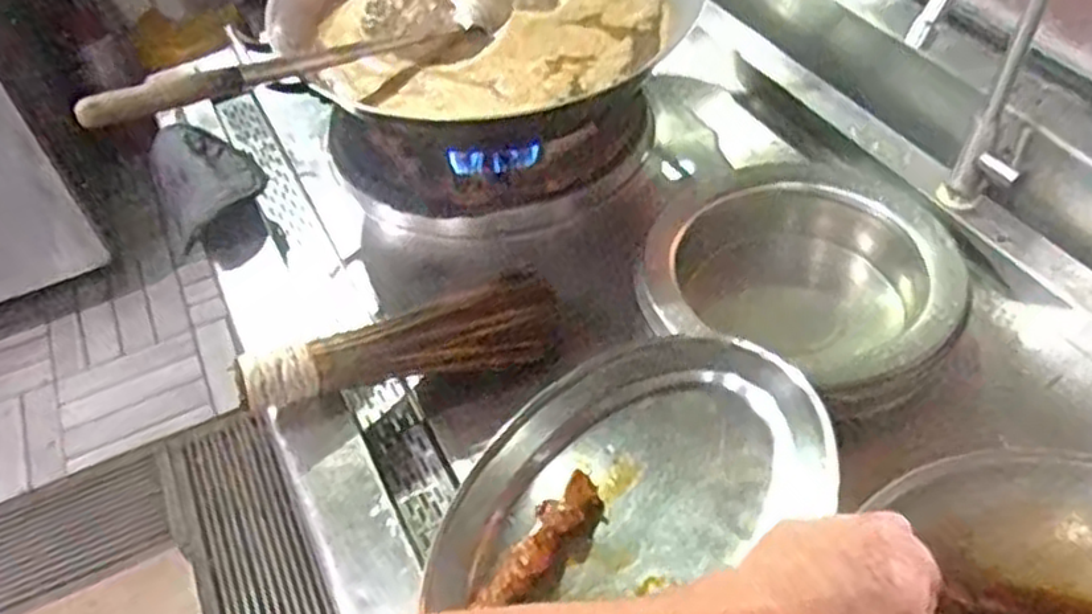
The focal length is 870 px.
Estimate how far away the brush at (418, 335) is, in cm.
78.9
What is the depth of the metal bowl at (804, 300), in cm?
88.1
